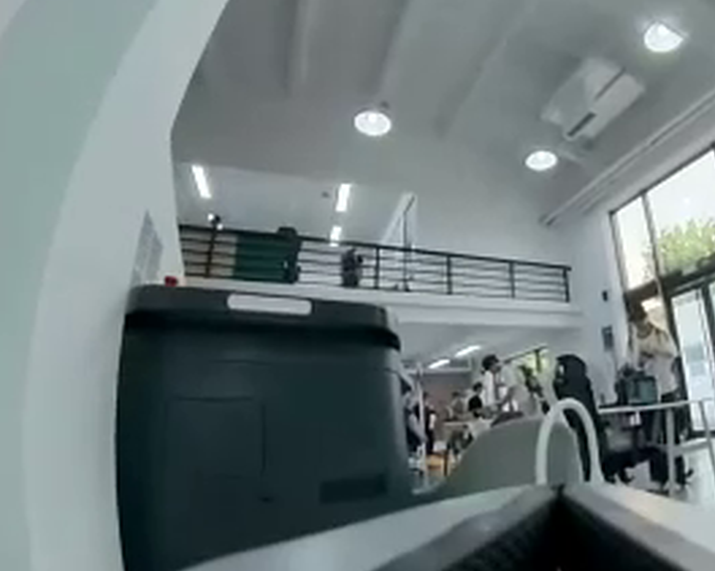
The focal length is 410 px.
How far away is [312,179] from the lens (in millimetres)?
6058

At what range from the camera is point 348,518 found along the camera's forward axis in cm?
65.8

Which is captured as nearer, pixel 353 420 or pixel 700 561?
pixel 700 561

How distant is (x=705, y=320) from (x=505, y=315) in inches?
117.90

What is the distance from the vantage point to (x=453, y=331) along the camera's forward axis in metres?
6.161

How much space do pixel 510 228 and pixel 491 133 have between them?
1.567 meters

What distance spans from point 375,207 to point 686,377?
520.0cm

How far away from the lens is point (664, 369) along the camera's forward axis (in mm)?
2384

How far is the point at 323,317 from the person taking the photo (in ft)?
2.290

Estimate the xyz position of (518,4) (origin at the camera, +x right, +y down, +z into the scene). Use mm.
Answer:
(1521, -3238, 3886)

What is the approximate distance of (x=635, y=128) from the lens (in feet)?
14.887

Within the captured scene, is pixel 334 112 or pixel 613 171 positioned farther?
pixel 334 112

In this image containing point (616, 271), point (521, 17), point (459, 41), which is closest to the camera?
point (521, 17)

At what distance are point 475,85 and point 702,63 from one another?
118.57 inches

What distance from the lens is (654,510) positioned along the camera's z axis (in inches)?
2.71

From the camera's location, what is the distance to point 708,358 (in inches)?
150.58

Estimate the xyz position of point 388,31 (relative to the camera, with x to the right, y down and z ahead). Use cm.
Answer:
(17.0, -315.5, 483.1)

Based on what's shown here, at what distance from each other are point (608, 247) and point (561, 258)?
903mm

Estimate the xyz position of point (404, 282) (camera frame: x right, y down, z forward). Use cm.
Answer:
(67.0, -4.0, 608.2)

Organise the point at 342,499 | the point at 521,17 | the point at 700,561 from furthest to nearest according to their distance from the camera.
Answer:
1. the point at 521,17
2. the point at 342,499
3. the point at 700,561

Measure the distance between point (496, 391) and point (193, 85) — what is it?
583.9 centimetres

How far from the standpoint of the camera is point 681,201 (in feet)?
14.378

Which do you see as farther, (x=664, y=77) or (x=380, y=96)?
(x=380, y=96)
